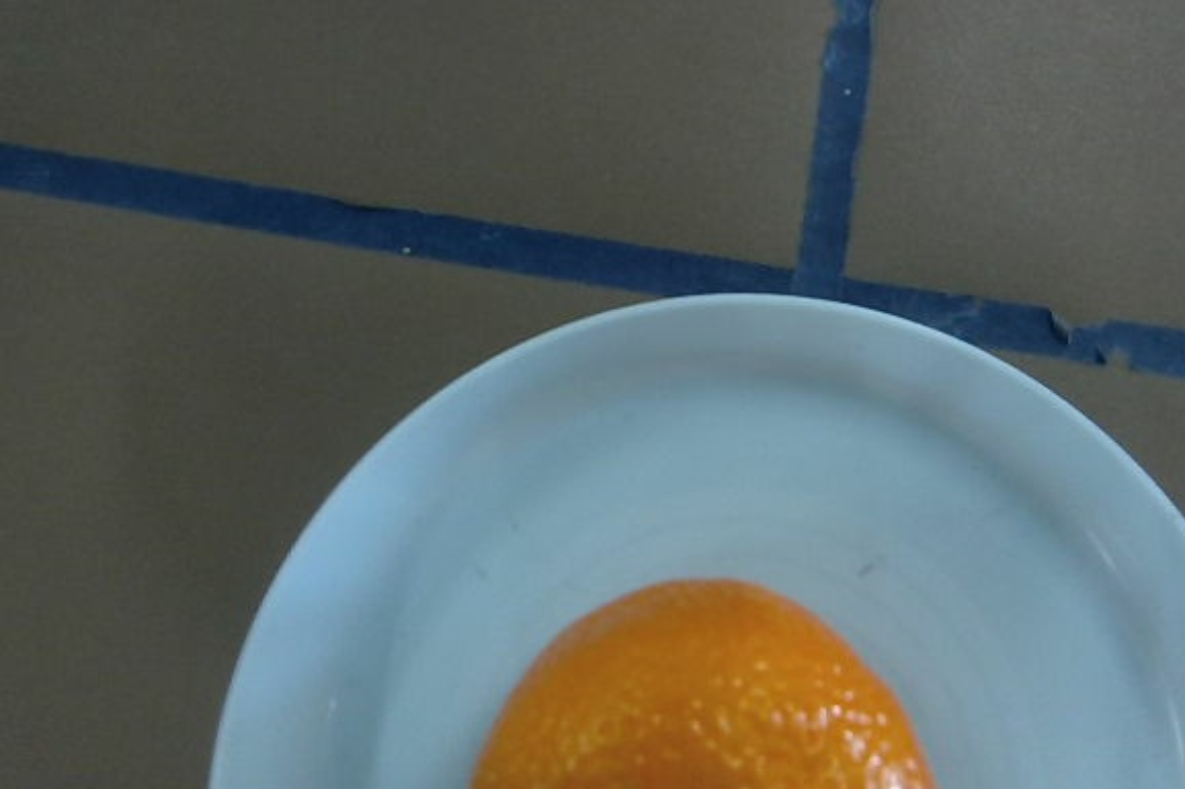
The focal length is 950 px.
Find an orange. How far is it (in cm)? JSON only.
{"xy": [708, 708], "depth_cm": 14.7}
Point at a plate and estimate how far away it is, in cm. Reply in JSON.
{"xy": [821, 431], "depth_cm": 18.4}
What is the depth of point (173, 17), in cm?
20.4
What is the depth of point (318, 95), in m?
0.200
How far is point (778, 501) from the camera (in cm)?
18.4
